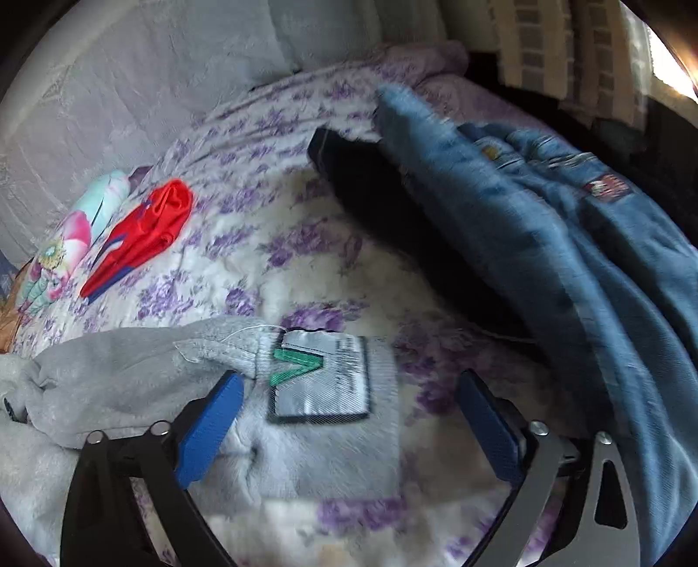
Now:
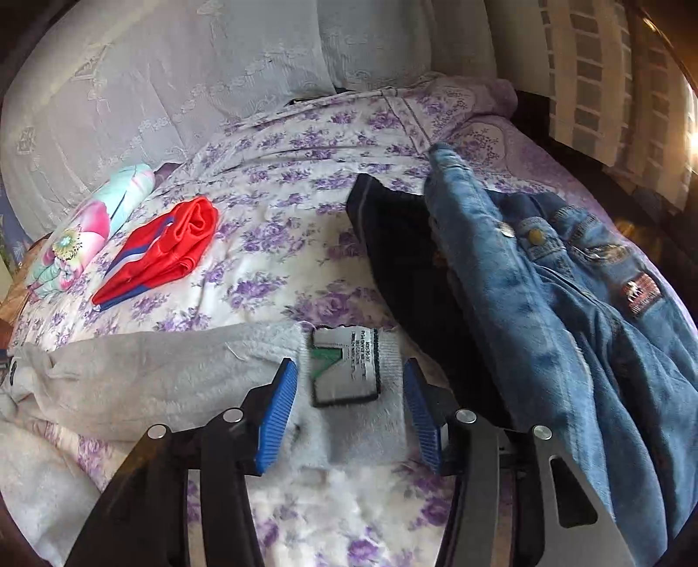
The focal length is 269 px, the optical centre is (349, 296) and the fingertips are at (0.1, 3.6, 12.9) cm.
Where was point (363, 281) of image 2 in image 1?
[330, 210]
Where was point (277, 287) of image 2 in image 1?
[251, 232]
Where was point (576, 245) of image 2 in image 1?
[535, 158]
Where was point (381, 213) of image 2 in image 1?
[339, 153]
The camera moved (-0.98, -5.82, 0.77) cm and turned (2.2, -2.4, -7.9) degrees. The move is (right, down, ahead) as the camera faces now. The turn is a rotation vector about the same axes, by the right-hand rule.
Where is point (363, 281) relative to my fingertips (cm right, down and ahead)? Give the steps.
In image 1: (330, 210)
Lens distortion: small
With the camera's turn undone = (330, 210) rotated by (-2.2, 2.4, 7.9) degrees = (353, 220)
Parallax in y = 220 - 281 = -61 px
Pixels from centre = 220 - 296 = -76 px
Depth = (focal length * move down - pixels from centre * move ahead) / parallax = (269 * (-5.82) - (-76) * 0.77) / (-61) = (-1565.58 - (-58.52)) / (-61) = -1507.06 / (-61) = 24.7 cm
Right of the camera = (x - centre x) * depth / focal length = (363 - 349) * 24.7 / 269 = 1.3 cm
Down from the camera = (y - centre y) * depth / focal length = (281 - 296) * 24.7 / 269 = -1.4 cm
From the fingertips = (right, down, depth) - fingertips = (1.3, -1.4, 24.7) - (0.1, 3.6, 12.9) = (1.2, -5.0, 11.8) cm
Between the fingers? no
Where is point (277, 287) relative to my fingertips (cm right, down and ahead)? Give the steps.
In image 1: (251, 232)
Lens distortion: too large to triangulate
Depth ≈ 25.4 cm
Right of the camera ≈ -7.0 cm
Down from the camera ≈ -0.9 cm
From the fingertips = (right, down, depth) - fingertips = (-7.0, -0.9, 25.4) - (0.1, 3.6, 12.9) = (-7.1, -4.5, 12.5) cm
Between the fingers? no
